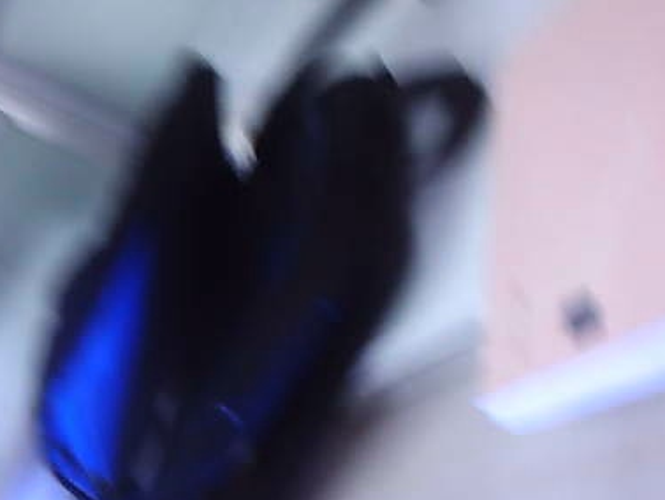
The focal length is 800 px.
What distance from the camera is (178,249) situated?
559 millimetres

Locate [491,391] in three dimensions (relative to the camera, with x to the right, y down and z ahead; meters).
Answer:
(0.064, 0.058, 0.338)

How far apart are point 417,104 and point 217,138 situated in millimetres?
162

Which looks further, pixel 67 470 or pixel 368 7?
pixel 368 7

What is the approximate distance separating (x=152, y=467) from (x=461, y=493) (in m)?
0.221

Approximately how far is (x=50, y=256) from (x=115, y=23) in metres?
0.293

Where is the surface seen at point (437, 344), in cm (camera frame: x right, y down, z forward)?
(5.5, 5.0, 43.8)

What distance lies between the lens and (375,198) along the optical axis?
0.464m

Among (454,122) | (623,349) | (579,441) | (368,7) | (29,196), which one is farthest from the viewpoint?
(29,196)

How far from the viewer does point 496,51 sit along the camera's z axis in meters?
0.512

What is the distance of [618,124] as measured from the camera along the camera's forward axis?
342mm

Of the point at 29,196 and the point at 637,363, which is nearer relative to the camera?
the point at 637,363

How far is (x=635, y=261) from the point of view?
29.8cm

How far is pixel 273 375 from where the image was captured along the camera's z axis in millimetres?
454

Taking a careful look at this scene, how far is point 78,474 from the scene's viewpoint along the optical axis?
0.525 m

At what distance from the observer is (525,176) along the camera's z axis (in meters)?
0.385

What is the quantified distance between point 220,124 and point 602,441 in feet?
1.184

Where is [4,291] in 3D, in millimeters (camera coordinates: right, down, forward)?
(-384, 49, 910)

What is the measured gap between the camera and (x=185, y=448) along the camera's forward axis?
0.510 metres

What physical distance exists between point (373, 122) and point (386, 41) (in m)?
0.233

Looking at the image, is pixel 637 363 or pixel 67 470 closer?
pixel 637 363

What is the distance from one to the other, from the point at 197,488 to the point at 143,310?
12.1cm

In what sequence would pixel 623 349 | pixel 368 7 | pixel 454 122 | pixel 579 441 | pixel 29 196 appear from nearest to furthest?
pixel 623 349
pixel 579 441
pixel 454 122
pixel 368 7
pixel 29 196
